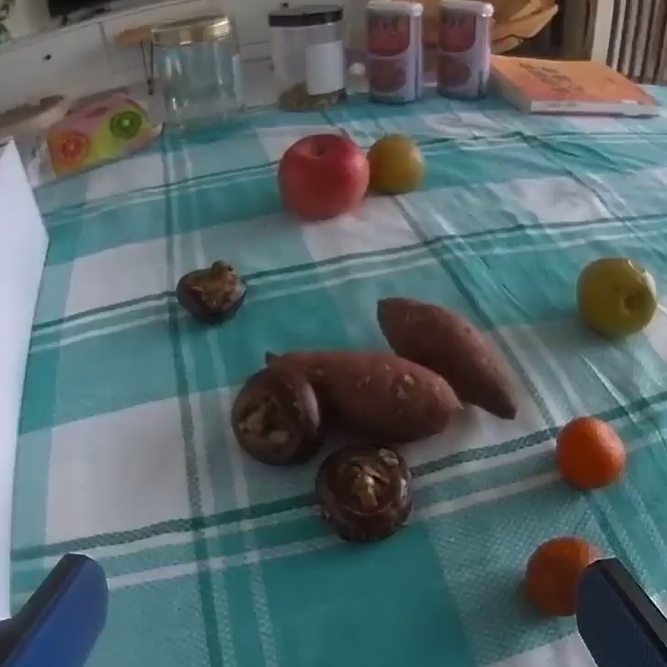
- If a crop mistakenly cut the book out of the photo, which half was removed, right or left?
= right
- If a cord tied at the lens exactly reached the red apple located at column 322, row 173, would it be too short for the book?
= yes
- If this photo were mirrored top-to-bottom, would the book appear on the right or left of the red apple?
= right
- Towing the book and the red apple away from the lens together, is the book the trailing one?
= no
